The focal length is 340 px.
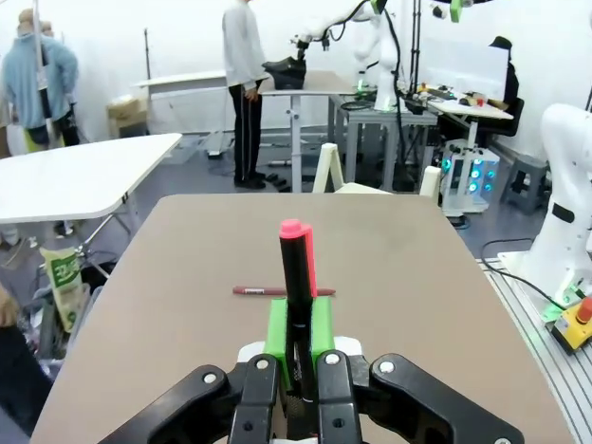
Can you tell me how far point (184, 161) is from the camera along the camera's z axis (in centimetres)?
360.1

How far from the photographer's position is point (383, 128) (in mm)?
2779

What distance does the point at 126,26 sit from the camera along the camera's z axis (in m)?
3.111

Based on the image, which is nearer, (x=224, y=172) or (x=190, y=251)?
(x=190, y=251)

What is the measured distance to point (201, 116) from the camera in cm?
366.4

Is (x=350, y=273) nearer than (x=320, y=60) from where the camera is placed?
Yes

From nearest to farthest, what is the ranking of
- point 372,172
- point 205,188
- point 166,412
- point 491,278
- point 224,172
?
point 166,412, point 491,278, point 372,172, point 205,188, point 224,172

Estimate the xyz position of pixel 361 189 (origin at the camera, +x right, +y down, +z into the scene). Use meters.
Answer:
(0.249, -0.124, 1.280)

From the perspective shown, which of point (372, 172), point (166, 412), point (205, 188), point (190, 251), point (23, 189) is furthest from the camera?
point (205, 188)

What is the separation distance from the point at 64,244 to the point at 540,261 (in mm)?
2683

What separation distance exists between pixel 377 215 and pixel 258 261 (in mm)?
258

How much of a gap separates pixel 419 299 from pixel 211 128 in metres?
3.690

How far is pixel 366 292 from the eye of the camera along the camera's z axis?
0.472 meters

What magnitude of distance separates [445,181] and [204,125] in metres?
2.640

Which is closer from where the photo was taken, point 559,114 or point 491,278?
point 559,114

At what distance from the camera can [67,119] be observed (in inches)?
92.21

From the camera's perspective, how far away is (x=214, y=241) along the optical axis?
1.901 ft

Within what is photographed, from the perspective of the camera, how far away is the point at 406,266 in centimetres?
52.2

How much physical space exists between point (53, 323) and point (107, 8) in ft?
11.526

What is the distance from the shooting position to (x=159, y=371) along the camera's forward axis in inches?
13.78

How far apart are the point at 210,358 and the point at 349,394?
0.324m

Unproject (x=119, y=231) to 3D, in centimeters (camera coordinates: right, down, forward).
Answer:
(-130.9, 7.0, 232.0)

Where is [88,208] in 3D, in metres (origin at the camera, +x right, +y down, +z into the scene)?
(-0.474, -0.033, 0.690)
